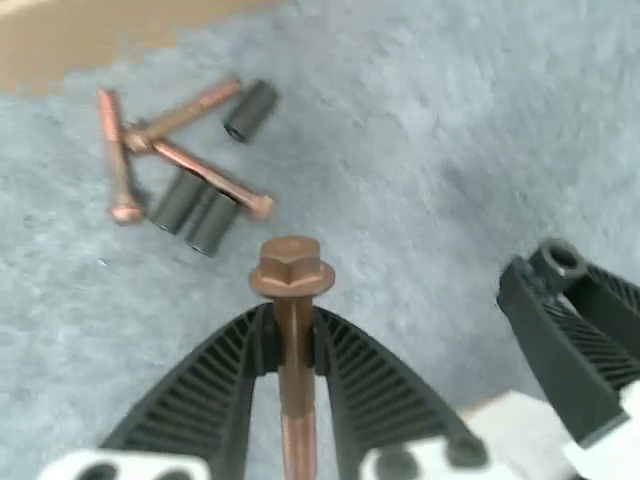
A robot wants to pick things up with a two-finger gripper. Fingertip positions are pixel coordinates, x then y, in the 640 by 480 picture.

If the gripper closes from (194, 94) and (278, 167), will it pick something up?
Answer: No

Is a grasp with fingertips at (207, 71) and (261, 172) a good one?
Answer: No

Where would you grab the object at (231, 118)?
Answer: [[207, 162], [292, 70]]

